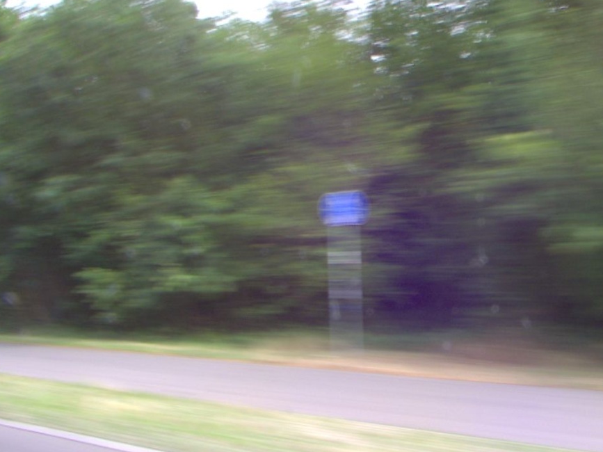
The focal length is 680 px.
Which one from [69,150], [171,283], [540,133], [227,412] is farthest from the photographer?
[69,150]

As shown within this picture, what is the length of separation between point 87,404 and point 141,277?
28.7 feet

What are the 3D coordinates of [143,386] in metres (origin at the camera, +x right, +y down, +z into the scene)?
(-2.28, 2.31, 10.57)

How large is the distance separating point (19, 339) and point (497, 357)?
1334 centimetres

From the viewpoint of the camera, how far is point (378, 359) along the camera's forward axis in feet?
41.3

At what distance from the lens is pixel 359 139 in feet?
59.5

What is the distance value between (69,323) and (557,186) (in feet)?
54.7

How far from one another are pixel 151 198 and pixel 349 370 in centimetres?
848

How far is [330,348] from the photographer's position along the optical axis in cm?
1489

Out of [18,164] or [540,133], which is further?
[18,164]

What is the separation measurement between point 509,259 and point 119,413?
7.24 metres

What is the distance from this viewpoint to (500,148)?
12.2 metres

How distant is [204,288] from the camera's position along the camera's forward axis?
16.6 meters

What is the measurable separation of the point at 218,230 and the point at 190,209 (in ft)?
4.65

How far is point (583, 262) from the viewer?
432 inches

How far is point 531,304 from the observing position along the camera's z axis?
40.1 feet

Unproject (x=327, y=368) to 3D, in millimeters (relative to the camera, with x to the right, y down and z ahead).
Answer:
(481, 2406, 11908)

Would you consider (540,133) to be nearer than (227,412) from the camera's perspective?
No

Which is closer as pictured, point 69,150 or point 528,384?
point 528,384

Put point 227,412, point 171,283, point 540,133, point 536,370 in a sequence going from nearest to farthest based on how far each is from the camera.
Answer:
point 227,412
point 536,370
point 540,133
point 171,283

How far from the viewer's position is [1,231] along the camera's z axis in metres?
22.0

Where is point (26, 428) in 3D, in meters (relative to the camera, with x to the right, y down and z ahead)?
(-3.02, 2.21, 8.20)

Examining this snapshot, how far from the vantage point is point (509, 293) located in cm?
1244
